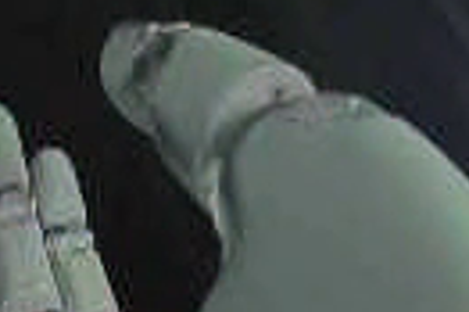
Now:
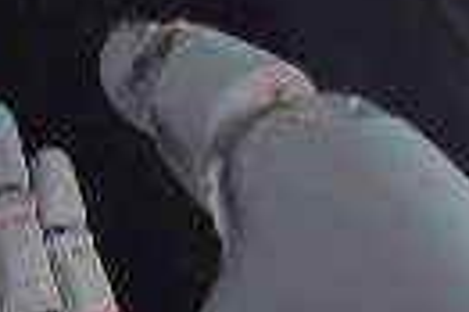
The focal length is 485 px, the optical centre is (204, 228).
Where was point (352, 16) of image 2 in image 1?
[350, 14]
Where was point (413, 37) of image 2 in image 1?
[411, 36]
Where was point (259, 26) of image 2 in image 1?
[257, 25]
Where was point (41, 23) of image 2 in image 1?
[39, 23]
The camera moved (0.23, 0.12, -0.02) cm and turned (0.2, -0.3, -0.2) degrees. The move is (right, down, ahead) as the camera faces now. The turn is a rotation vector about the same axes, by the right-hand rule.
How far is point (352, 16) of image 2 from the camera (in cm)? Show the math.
Same point in image 1: (350, 14)
Lens distortion: too large to triangulate
Depth ~ 93.8 cm
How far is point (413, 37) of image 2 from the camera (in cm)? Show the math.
Same point in image 1: (411, 36)
Lens distortion: too large to triangulate
Depth ~ 103.7 cm
